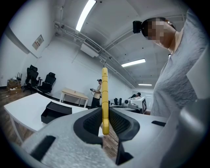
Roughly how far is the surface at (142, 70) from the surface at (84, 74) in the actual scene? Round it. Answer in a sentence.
My estimate is 4.1 meters.

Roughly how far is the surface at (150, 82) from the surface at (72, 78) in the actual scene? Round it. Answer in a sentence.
My estimate is 6.4 meters.

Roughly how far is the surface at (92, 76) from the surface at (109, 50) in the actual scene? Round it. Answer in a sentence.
My estimate is 1.8 meters.

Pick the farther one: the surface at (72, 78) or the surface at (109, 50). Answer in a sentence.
The farther one is the surface at (109, 50).

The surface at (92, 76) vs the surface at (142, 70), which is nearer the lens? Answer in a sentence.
The surface at (92, 76) is the nearer one.

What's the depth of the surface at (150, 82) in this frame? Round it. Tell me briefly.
Close to 3.9 meters.

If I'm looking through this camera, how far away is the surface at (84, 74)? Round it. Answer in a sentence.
That's 2.5 meters.

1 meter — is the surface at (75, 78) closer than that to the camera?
No.

